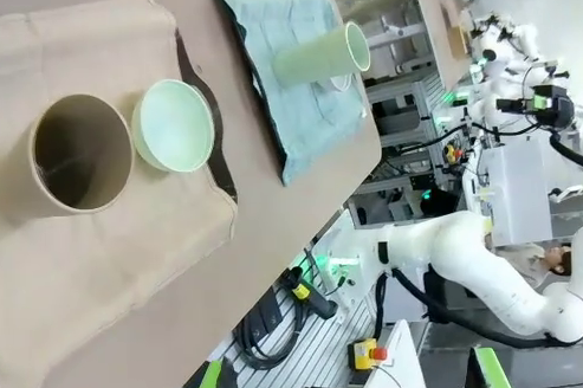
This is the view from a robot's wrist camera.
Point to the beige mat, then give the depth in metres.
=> (64, 286), 0.373m
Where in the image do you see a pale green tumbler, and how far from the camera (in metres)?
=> (321, 55), 0.679m
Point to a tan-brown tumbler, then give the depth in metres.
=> (64, 165), 0.327m
